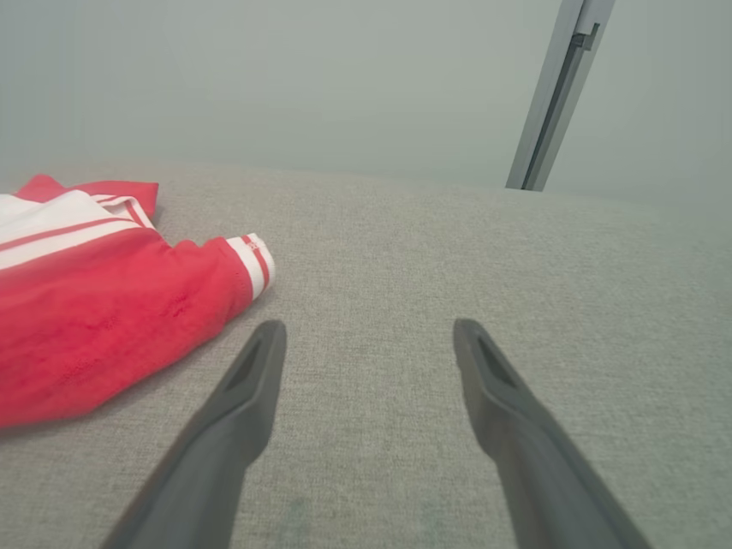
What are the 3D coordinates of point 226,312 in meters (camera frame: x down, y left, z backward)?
(0.018, 0.064, -0.194)

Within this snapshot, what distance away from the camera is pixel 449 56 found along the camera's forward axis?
0.60m

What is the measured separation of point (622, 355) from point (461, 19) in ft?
1.75

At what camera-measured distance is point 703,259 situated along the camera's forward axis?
305 millimetres

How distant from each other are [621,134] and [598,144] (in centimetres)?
3.7

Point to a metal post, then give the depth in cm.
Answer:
(557, 86), 63.4 cm

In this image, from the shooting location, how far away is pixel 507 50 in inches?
23.39

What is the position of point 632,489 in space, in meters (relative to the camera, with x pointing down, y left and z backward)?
(0.082, -0.101, -0.150)

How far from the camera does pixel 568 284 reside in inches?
9.97

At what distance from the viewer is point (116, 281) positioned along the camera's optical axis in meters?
0.18

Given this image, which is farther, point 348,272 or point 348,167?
point 348,167

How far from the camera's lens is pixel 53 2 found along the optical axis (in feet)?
1.89

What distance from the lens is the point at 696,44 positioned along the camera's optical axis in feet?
1.90

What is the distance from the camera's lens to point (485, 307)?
22.9cm

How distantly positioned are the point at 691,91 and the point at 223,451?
2.629ft

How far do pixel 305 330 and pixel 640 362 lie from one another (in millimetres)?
168

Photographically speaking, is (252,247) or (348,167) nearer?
(252,247)

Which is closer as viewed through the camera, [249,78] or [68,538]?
[68,538]
